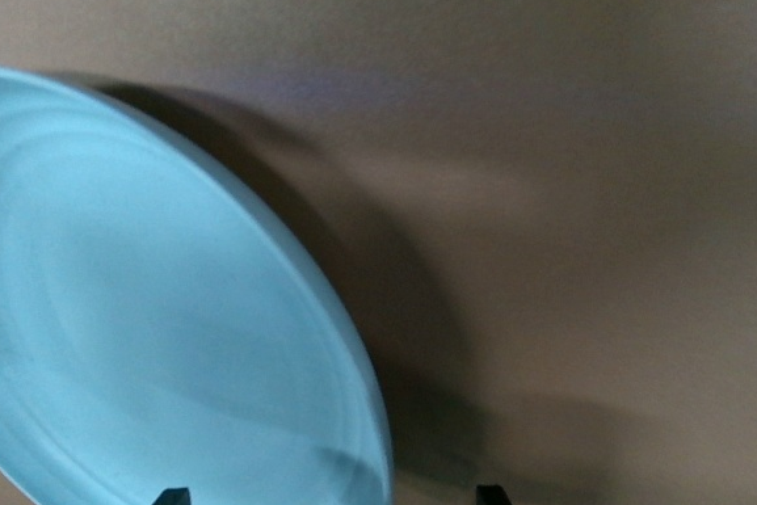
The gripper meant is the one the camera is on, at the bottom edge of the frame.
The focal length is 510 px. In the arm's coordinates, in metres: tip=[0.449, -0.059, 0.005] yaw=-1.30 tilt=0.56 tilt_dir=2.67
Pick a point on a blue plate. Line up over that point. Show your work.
Blue plate: pixel (143, 336)
Where the gripper would land: (345, 478)
Gap right in the picture ≈ -0.082 m
Gap up in the picture ≈ 0.034 m
Picture right, in the arm's axes = (cos(yaw), sin(yaw)) = (cos(-1.30), sin(-1.30)) = (0.267, -0.964)
Picture up, in the arm's axes = (-sin(yaw), cos(yaw)) = (0.964, 0.267)
Move = gap right × picture right + gap up × picture up = -0.082 × (0.267, -0.964) + 0.034 × (0.964, 0.267) = (0.011, 0.088) m
New position = tip + move = (0.449, -0.059) + (0.011, 0.088) = (0.460, 0.029) m
Length of the move = √(0.011² + 0.088²) = 0.089 m
Lined up to begin with (within 0.02 m)? 0.089 ≥ 0.02, so no
